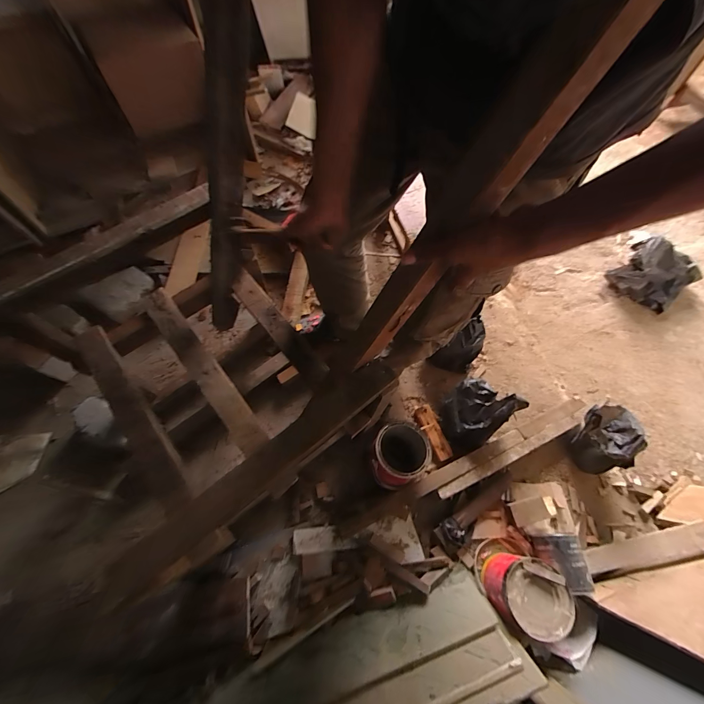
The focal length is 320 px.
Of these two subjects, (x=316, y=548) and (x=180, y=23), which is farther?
(x=180, y=23)

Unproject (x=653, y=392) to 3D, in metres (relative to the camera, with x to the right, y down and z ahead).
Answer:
(1.091, 0.147, 1.142)

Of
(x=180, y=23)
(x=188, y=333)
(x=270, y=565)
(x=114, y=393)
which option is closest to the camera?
(x=114, y=393)

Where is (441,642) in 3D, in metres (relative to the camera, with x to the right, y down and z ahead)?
(0.203, 0.660, 0.717)

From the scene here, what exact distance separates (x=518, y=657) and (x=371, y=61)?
1081mm

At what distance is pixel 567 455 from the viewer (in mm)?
1004

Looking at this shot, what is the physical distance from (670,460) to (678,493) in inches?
4.43

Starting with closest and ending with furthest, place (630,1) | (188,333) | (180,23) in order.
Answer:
(630,1) → (188,333) → (180,23)

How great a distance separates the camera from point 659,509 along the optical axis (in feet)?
3.134

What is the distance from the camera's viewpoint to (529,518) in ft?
2.941

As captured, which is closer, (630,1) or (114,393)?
(630,1)

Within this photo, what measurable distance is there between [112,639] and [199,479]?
398mm

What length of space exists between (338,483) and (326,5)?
38.08 inches

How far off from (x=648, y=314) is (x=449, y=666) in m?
1.394

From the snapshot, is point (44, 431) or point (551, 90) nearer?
point (551, 90)

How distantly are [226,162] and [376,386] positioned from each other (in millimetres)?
485

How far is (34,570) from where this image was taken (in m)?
0.811

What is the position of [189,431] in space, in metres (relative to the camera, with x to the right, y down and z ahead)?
(-0.500, 0.244, 0.975)

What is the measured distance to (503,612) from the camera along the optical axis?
752 millimetres

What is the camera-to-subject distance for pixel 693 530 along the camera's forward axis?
2.759 ft

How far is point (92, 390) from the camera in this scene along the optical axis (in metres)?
1.086

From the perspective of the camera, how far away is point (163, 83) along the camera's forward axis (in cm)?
137.8

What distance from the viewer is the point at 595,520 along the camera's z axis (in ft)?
3.043
